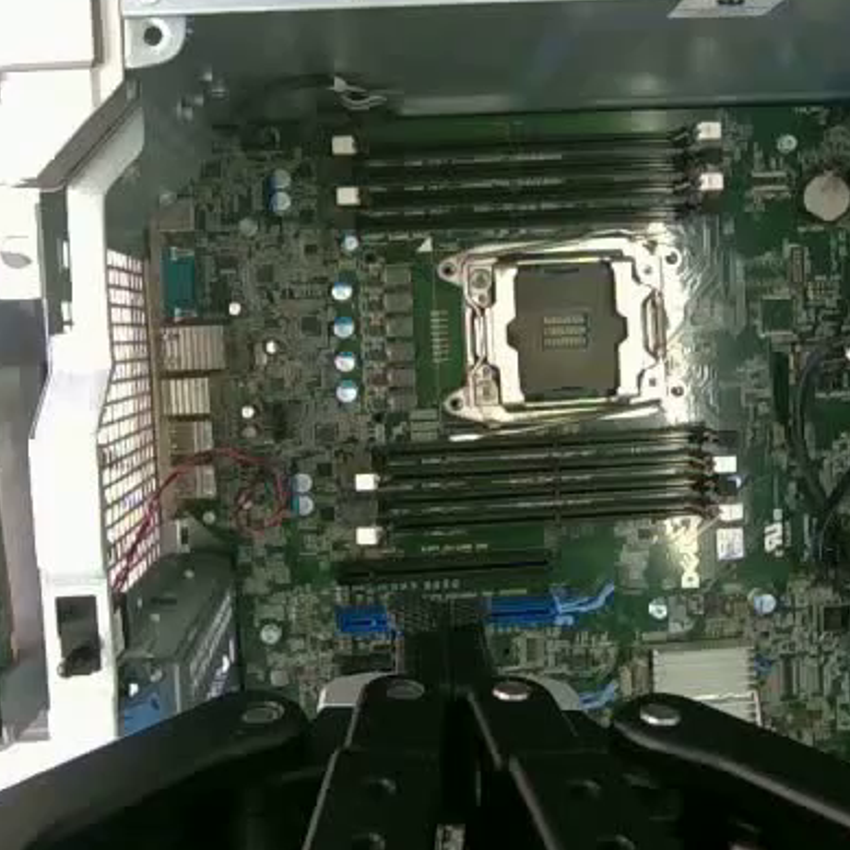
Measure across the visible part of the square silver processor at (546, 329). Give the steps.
Real span: about 8.5 cm
Endpoints: (465, 335), (668, 321)
Span in the image = sqrt((668 - 465)^2 + (335 - 321)^2) = 203 px
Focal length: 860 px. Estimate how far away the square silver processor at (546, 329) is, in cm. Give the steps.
Distance from the camera = focal length * real span / span in the image = 860 * 8.5 / 203 = 36.0 cm
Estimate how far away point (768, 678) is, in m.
0.368
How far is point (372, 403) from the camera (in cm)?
36.0
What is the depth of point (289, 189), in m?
0.356
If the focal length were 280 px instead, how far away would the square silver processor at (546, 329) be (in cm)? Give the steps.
Distance from the camera = focal length * real span / span in the image = 280 * 8.5 / 203 = 11.7 cm
